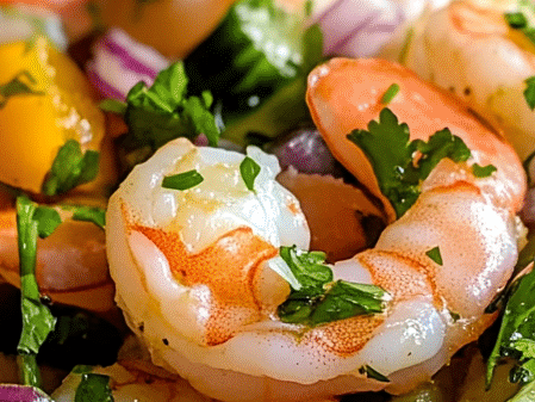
the shrimp seen at (246, 274) width estimate: 3.6cm
